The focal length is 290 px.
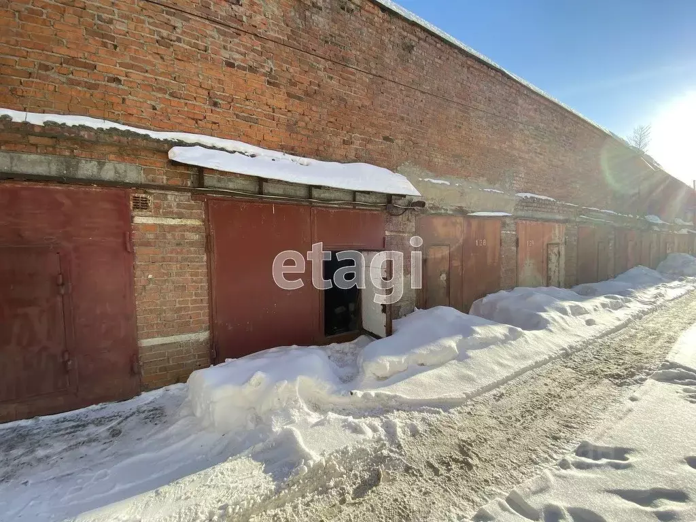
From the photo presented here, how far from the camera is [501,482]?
212 centimetres

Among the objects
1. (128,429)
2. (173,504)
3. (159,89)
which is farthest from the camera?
(159,89)

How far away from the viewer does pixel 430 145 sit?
6.02 metres

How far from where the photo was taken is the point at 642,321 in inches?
235

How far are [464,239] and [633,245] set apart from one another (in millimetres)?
12380

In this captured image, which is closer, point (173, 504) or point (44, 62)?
point (173, 504)

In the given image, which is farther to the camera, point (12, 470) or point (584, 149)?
point (584, 149)

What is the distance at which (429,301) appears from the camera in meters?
6.20

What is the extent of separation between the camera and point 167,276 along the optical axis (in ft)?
11.6

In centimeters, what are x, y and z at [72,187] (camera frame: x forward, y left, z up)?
(309, 293, 78)

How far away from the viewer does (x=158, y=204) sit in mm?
3496

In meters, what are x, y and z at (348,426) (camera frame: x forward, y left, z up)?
(2.70, 0.00, -1.54)

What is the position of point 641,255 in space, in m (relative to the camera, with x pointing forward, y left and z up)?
(14.13, -14.31, 0.28)

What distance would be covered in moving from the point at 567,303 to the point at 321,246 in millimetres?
5366

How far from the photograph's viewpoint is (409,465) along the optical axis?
232 centimetres

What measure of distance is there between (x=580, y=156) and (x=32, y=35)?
42.7ft

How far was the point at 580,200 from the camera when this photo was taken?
9.99 metres

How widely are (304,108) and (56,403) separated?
4.77 m

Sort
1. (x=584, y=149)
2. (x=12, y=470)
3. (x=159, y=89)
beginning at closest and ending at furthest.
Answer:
1. (x=12, y=470)
2. (x=159, y=89)
3. (x=584, y=149)

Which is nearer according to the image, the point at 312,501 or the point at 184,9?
the point at 312,501

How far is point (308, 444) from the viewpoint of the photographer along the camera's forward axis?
2.42 metres

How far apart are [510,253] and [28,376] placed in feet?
29.3

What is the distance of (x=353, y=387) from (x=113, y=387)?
2758mm
